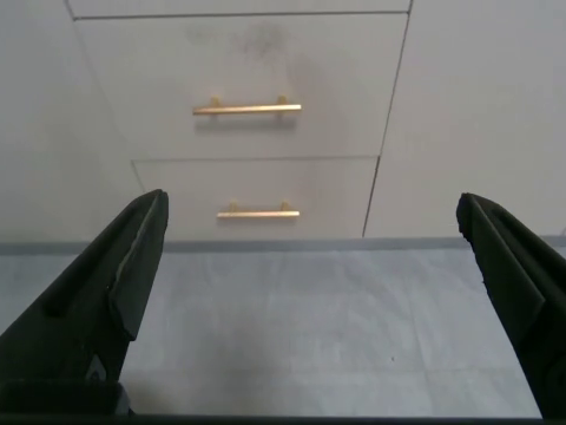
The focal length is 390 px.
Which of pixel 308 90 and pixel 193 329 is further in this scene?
pixel 193 329

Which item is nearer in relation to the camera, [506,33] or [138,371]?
[506,33]

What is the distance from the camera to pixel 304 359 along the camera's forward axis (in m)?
0.74

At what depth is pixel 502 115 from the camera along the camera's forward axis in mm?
583

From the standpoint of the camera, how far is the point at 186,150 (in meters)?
0.62

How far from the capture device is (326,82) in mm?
530

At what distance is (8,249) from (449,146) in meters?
1.01

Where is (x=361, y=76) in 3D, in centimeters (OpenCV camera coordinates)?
(10.8, -18.7, 52.4)

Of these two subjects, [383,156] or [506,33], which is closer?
[506,33]

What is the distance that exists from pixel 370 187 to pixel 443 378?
378 mm

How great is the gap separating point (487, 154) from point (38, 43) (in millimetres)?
684

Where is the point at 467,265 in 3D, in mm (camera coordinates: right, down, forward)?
(414, 118, 853)

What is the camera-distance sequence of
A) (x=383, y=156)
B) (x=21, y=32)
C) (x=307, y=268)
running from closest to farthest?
(x=21, y=32) < (x=383, y=156) < (x=307, y=268)

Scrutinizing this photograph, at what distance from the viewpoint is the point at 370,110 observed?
1.867 feet

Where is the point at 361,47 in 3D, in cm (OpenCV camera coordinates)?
(10.1, -21.2, 49.2)

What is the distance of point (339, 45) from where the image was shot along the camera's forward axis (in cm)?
48.9

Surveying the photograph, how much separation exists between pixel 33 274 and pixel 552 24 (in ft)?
3.55

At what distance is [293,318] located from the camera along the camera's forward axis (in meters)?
0.79

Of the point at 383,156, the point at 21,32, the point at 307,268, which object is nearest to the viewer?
the point at 21,32

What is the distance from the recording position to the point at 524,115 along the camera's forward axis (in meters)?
0.58

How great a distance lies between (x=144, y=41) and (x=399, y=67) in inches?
13.10

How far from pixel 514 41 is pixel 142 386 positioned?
822mm

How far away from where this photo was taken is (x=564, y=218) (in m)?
0.80
